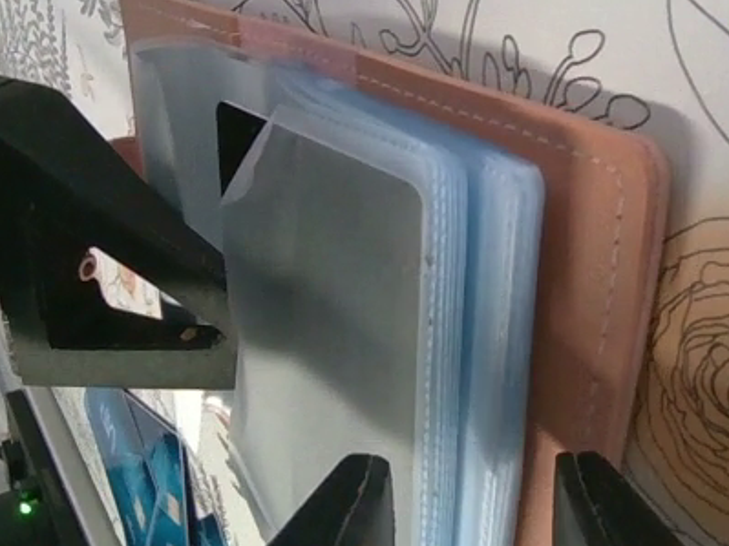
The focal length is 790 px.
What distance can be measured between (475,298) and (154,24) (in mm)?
144

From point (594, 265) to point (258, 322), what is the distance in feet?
0.238

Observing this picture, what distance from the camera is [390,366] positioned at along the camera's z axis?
111 mm

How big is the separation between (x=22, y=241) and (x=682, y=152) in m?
0.134

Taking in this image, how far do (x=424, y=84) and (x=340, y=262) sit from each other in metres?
0.029

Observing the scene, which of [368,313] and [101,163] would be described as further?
[101,163]

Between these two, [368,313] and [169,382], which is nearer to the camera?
[368,313]

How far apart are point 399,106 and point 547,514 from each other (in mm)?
62

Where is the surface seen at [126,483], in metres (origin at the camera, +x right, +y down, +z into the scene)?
(-0.088, 0.079, 0.317)

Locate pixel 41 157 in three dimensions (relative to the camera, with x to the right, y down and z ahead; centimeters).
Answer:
(-6.1, -2.2, 15.6)

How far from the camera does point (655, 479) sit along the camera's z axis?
0.093 meters

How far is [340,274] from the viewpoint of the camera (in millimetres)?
117

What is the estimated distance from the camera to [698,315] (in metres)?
0.082

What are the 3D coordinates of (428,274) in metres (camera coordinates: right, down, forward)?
(0.008, 0.000, 0.094)

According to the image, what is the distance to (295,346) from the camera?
0.440 ft

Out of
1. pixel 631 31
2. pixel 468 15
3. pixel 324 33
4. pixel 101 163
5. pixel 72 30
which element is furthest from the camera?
pixel 72 30

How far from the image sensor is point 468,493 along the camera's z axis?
106mm

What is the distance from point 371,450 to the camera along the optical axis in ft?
0.397

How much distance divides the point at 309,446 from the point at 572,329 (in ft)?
0.198

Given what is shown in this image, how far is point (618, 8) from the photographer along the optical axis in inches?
3.25

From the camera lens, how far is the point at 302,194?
0.123 metres

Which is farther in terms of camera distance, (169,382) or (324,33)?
(169,382)

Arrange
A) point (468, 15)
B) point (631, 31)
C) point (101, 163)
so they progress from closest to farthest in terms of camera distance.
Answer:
1. point (631, 31)
2. point (468, 15)
3. point (101, 163)
